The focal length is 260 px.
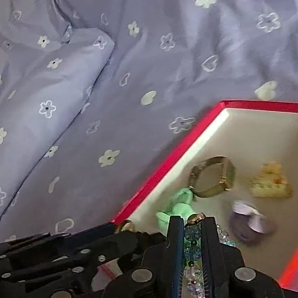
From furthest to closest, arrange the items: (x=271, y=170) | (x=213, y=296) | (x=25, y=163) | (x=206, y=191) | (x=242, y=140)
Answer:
(x=25, y=163) → (x=242, y=140) → (x=206, y=191) → (x=271, y=170) → (x=213, y=296)

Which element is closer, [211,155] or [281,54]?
[211,155]

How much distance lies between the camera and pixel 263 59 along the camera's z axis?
403mm

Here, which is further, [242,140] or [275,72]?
[275,72]

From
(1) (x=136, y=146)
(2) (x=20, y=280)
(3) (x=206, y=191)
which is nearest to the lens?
(2) (x=20, y=280)

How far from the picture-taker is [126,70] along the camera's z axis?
66.3 centimetres

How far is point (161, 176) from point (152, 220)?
61mm

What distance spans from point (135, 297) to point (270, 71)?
410 mm

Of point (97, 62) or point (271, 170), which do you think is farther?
point (97, 62)

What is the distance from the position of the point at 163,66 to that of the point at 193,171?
0.317 meters

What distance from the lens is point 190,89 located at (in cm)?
47.9

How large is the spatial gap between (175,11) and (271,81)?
28.3 centimetres

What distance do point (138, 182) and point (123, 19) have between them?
487 millimetres

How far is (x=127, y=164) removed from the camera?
1.398ft

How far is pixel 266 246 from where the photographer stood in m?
0.207

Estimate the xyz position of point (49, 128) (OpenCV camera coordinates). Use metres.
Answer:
(-0.254, -0.052, 0.633)

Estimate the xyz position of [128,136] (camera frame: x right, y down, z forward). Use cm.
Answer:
(-3.8, -2.3, 48.5)

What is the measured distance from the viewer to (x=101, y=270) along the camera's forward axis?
294mm

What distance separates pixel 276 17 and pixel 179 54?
0.223 metres

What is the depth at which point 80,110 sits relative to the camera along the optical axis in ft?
2.306

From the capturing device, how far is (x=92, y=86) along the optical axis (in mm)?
744

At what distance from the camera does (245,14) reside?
0.434 m

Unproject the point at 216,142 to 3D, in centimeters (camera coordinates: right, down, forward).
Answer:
(9.4, -1.0, 36.0)
